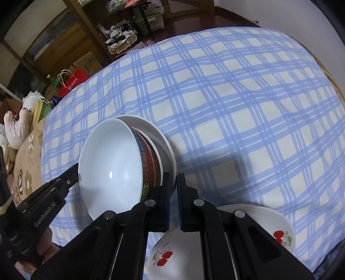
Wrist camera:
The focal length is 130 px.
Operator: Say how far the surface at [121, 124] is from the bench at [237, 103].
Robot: 15 cm.
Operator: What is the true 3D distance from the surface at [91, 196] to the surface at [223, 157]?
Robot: 18 cm.
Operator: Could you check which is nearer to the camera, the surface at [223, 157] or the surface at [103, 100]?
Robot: The surface at [223, 157].
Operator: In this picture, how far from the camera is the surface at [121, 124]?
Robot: 13 cm.
